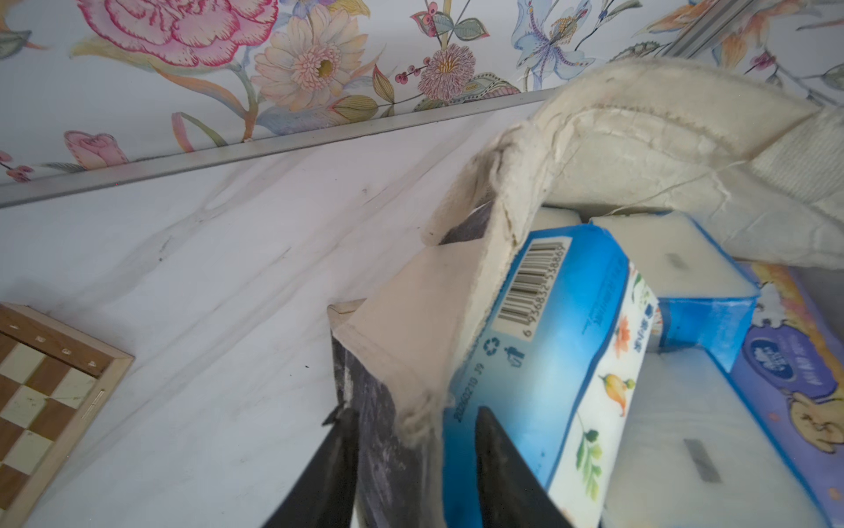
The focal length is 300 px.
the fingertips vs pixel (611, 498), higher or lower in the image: Higher.
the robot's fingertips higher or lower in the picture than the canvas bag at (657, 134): Lower.
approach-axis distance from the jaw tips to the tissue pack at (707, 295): 6.5 cm.
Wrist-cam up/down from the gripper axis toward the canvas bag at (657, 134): Up.
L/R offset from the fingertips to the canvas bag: 12.5 cm right.
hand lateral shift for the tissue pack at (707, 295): 14.9 cm right.
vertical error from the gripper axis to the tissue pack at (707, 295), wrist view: 0.3 cm up.
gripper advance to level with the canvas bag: 10.2 cm.
